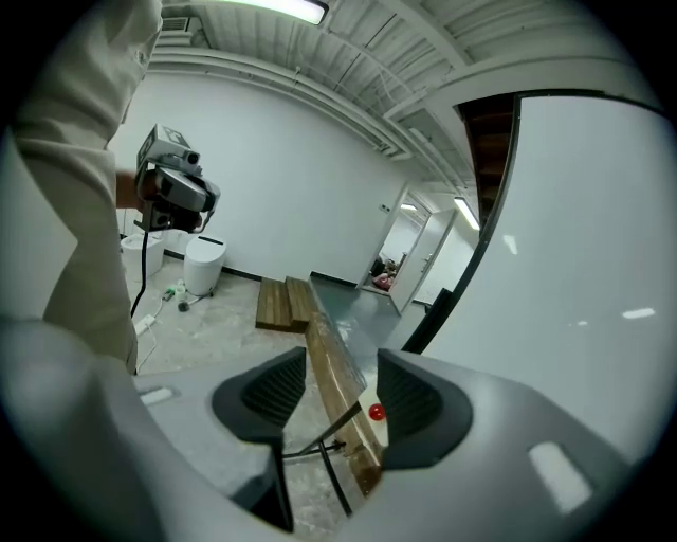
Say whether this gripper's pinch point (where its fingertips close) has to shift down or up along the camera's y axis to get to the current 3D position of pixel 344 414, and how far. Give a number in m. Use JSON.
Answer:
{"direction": "down", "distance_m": 0.400}

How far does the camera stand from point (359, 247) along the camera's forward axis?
2558 mm

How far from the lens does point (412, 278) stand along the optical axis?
2688mm

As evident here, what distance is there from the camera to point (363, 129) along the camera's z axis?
175.9cm

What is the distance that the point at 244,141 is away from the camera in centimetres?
147.1

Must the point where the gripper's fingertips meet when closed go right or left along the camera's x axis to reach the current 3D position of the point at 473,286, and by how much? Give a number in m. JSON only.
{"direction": "right", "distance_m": 0.242}

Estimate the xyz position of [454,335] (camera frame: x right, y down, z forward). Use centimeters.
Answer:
(20.5, 11.5, 24.1)

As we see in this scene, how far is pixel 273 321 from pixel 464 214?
11.838 feet

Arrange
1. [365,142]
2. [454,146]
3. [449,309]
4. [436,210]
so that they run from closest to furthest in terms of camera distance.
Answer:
[449,309] < [454,146] < [365,142] < [436,210]

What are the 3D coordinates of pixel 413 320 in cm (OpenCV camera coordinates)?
(127.7, 86.5, 260.9)

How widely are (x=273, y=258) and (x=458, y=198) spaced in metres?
3.124

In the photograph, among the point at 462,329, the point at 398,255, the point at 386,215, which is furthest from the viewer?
the point at 398,255

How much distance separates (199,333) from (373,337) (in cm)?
164.7

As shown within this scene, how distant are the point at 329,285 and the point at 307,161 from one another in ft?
5.914

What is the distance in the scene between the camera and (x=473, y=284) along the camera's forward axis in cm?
23.5

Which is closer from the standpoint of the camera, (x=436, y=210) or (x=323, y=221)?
(x=323, y=221)

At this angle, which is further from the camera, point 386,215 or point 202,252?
point 386,215

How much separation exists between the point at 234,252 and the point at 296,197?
1134mm

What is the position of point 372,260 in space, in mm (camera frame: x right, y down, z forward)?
(565, -180, 2753)

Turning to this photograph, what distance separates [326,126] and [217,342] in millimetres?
2719

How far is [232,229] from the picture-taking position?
1827 mm

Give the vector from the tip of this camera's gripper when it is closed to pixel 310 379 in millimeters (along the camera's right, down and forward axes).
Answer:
(-238, 828, 1035)

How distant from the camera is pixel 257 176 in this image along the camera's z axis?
5.578 ft

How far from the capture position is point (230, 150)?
57.15 inches

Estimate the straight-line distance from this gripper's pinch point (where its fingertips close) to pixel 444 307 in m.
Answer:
0.268

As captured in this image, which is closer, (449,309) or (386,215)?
(449,309)

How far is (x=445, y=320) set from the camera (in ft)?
0.867
